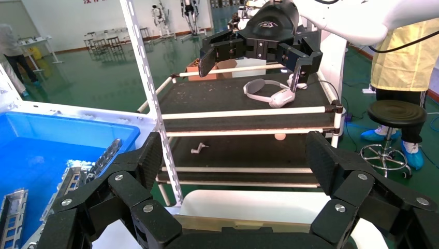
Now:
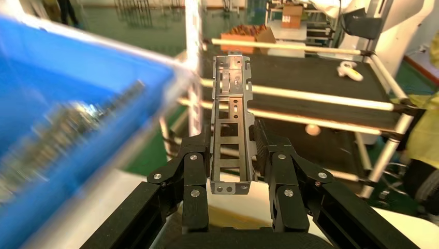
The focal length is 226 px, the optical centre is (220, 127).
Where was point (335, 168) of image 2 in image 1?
[299, 165]
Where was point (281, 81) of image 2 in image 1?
[241, 101]
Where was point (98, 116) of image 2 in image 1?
[97, 171]
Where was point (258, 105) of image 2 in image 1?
[223, 126]
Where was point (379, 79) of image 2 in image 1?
[321, 84]
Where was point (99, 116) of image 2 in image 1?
[98, 171]
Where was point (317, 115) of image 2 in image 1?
[272, 126]
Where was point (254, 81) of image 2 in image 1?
[217, 105]
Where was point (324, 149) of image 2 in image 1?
[291, 150]
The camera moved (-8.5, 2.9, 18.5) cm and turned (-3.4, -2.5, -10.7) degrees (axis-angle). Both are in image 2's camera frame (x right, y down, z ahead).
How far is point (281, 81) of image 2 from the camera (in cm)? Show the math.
Match in image 1: (241, 101)
Lens distortion: small
With the camera's turn undone = (241, 101) rotated by (3.4, 2.5, 10.7) degrees = (257, 93)
Shift in x = 257 - 281 = -24 px
Pixels from centre = 257 - 220 = 37 px
Depth = (focal length * move right - pixels from centre * move ahead) / shift = (226 * (-8.5) - 37 * 18.5) / (-24) = (-1921 - 684.5) / (-24) = -2605.5 / (-24) = 108.6 cm
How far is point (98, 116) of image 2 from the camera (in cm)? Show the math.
Match in image 1: (97, 171)
Lens distortion: small
With the camera's turn undone = (97, 171) rotated by (3.4, 2.5, 10.7) degrees = (106, 135)
Shift in y = 135 - 116 = 19 px
Pixels from centre = 135 - 127 = 8 px
Depth = (focal length * move down - pixels from centre * move ahead) / shift = (226 * 2.9 - 8 * 18.5) / 19 = (655.4 - 148) / 19 = 507.4 / 19 = 26.7 cm
